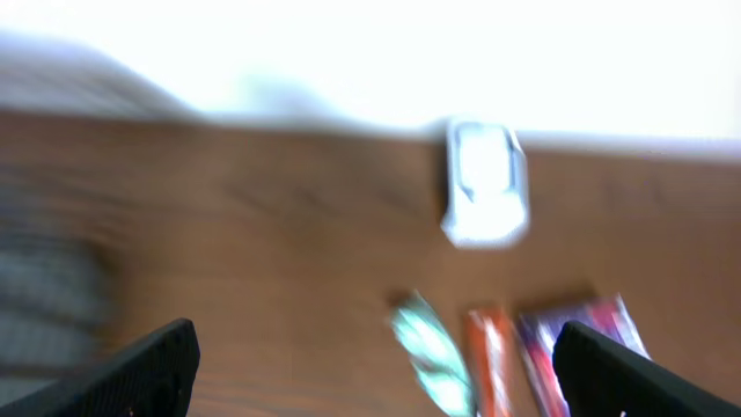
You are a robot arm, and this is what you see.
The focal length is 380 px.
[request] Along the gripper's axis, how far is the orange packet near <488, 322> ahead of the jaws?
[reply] around 265 mm
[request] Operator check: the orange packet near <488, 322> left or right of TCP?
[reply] right
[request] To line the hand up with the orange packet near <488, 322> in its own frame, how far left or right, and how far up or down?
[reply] right: 135 mm, down: 239 mm
